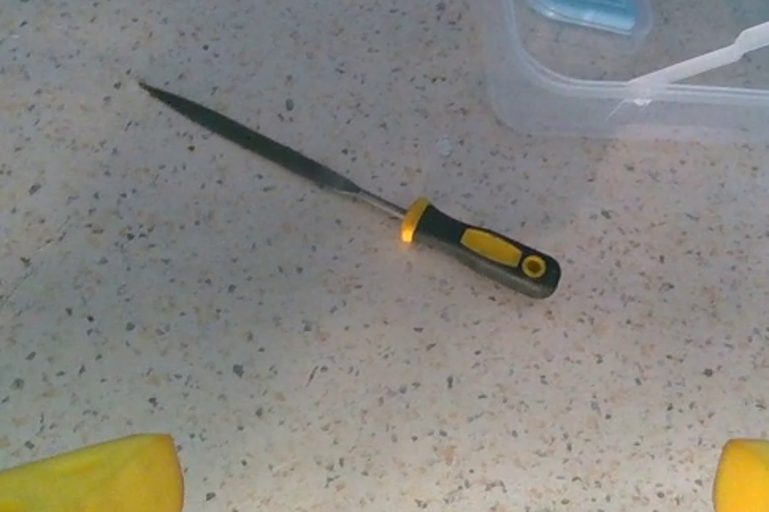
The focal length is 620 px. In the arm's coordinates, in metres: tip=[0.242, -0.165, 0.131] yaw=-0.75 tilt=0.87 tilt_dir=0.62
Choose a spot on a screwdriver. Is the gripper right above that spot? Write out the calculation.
Screwdriver: pixel (492, 254)
Going straight down, the gripper lands at: (361, 479)
Error right in the picture ~ 0.041 m
Error up in the picture ~ 0.076 m
Picture right, in the arm's axes = (cos(yaw), sin(yaw)) = (cos(-0.75), sin(-0.75)) = (0.732, -0.682)
Picture up, in the arm's axes = (-sin(yaw), cos(yaw)) = (0.682, 0.732)
Move = error right * picture right + error up * picture up = 0.041 * (0.732, -0.682) + 0.076 * (0.682, 0.732) = (0.082, 0.028) m
Goal = tip + move = (0.242, -0.165) + (0.082, 0.028) = (0.324, -0.137) m
Length of the move = sqrt(0.082**2 + 0.028**2) = 0.087 m
Lined up (within 0.02 m)? 0.087 >= 0.02, so no
